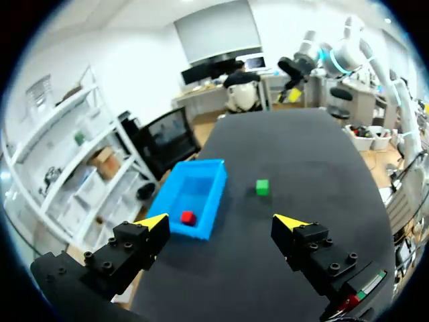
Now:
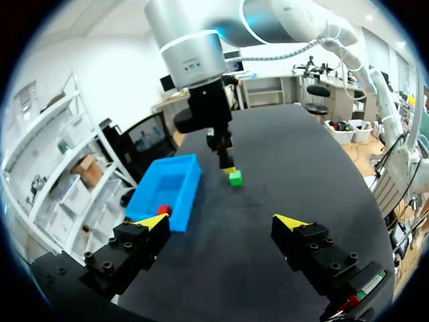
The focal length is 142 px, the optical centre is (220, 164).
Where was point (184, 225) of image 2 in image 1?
[207, 233]
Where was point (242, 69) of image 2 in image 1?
[264, 65]
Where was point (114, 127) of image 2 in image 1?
[133, 120]
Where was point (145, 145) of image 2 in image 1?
[164, 139]
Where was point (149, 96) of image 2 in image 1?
[169, 90]
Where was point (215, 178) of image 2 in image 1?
[241, 185]
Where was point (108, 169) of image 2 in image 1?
[126, 162]
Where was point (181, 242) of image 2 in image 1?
[203, 249]
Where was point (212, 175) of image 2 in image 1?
[237, 181]
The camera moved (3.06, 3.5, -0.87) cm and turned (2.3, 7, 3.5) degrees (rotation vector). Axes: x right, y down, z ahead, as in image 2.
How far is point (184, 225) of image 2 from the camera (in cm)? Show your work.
In image 1: (207, 233)
Lens distortion: too large to triangulate
Depth ≈ 31.0 cm
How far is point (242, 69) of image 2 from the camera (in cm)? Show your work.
In image 1: (264, 65)
Lens distortion: too large to triangulate
Depth ≈ 239.4 cm
